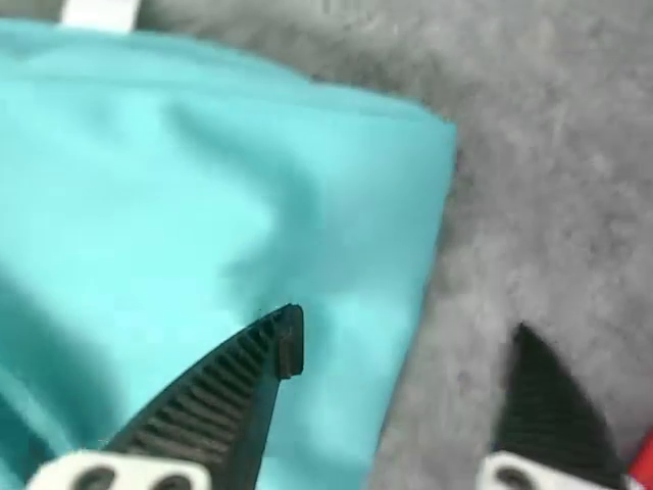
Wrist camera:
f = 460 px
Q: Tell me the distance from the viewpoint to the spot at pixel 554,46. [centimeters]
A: 11.1 cm
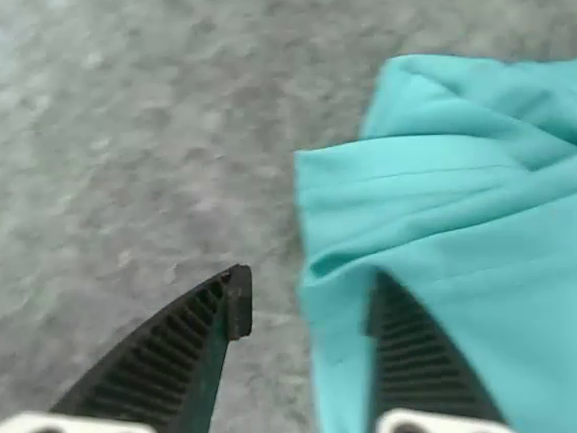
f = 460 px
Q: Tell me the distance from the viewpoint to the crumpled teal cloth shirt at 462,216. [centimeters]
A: 13.4 cm
